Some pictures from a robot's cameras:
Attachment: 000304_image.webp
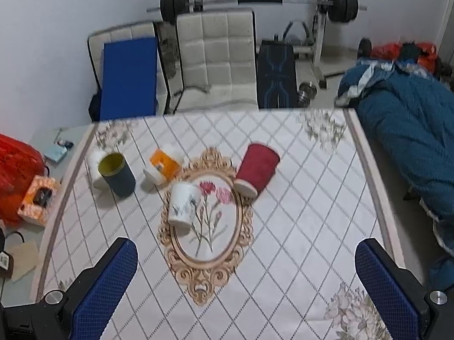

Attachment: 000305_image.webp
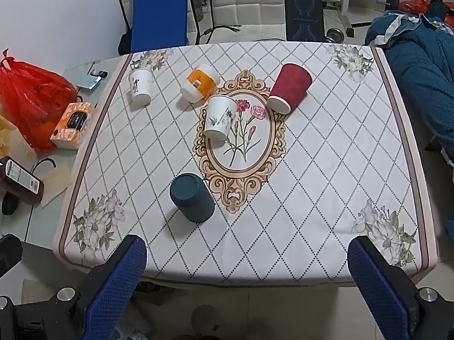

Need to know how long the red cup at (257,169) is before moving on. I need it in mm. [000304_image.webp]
129
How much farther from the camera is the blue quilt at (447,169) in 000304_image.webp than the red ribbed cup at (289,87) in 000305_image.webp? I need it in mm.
423
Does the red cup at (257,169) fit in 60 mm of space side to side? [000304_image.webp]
No.
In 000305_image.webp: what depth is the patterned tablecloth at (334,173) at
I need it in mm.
567
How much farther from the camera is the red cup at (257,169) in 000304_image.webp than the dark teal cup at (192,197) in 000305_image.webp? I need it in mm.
150
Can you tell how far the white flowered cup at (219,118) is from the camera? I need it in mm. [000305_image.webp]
590
